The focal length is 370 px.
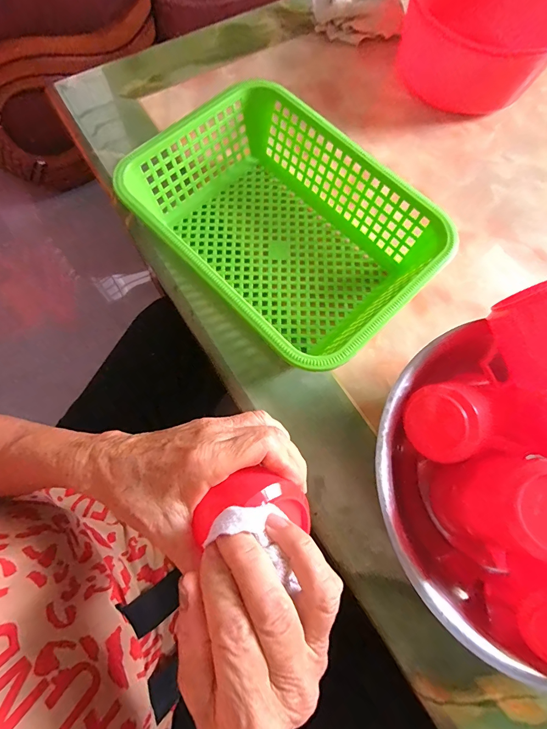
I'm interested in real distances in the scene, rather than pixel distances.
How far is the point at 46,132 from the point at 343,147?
0.837m

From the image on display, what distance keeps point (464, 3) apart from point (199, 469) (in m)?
0.625

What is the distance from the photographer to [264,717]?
15.3 cm

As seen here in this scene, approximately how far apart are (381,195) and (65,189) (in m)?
1.005

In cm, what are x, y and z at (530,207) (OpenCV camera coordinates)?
(32.6, -20.0, 46.6)

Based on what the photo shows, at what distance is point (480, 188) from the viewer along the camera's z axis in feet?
1.563

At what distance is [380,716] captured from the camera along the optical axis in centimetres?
38.4

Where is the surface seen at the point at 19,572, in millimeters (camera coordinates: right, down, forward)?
(-164, 135, 235)

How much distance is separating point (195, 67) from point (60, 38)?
45.4 cm

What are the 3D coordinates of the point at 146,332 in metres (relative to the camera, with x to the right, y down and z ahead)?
(-0.170, -0.043, 0.489)

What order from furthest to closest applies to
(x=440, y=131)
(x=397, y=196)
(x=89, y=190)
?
(x=89, y=190), (x=440, y=131), (x=397, y=196)

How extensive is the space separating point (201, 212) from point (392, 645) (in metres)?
0.486

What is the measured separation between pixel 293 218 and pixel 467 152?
0.264 m

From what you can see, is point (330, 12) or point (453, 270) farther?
point (330, 12)

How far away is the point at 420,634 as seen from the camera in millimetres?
323

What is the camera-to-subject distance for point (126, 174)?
1.208ft

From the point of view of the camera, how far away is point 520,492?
0.807 ft

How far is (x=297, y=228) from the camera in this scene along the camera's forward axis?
441mm

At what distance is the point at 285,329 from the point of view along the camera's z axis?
15.73 inches

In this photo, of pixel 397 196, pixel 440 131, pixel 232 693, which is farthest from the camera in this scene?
pixel 440 131

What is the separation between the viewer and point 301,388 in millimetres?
389

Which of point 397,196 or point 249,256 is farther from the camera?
point 249,256

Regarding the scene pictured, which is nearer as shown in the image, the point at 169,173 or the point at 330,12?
the point at 169,173
